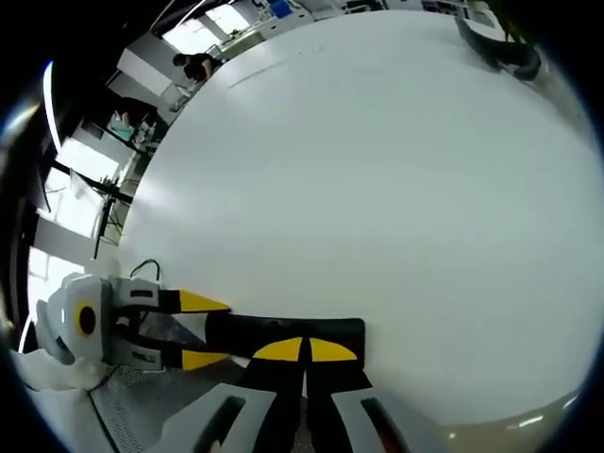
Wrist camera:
How far is the point at (220, 258) from me, looking through this camera?
Options: 20 centimeters | 43 centimeters
Answer:
20 centimeters
Does the point at (312, 204) sit beyond the 9 centimeters mark from the camera?
Options: Yes | No
Answer:
Yes
distance from camera to the point at (274, 140)?
Options: 10 centimeters | 5 centimeters | 49 centimeters | 22 centimeters
Answer:
22 centimeters
Depth to the point at (334, 217), please.
Options: 16 centimeters | 27 centimeters
Answer:
16 centimeters
Which one's nearer, the point at (306, 173) or the point at (383, 241)?
Options: the point at (383, 241) | the point at (306, 173)
Answer:
the point at (383, 241)
distance camera the point at (385, 83)
Options: 18 centimeters | 8 centimeters | 6 centimeters | 12 centimeters
Answer:
18 centimeters
